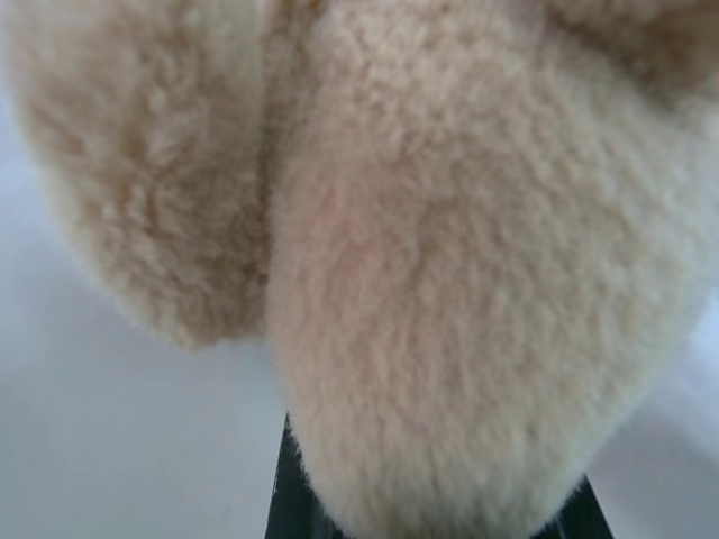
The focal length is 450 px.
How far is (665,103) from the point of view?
0.052 meters

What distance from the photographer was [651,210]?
53 mm

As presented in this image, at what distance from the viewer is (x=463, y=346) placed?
5.1cm

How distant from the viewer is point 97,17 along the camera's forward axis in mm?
53

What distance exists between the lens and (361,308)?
0.052 meters

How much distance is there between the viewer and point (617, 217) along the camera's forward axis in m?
0.053

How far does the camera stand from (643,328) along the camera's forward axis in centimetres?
5.4

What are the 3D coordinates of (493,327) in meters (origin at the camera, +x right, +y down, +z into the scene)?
(0.015, 0.007, 0.051)

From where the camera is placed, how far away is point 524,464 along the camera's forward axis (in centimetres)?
5.0

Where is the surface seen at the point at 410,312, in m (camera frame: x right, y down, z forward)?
(0.006, 0.005, 0.051)

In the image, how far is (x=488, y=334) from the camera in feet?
0.168
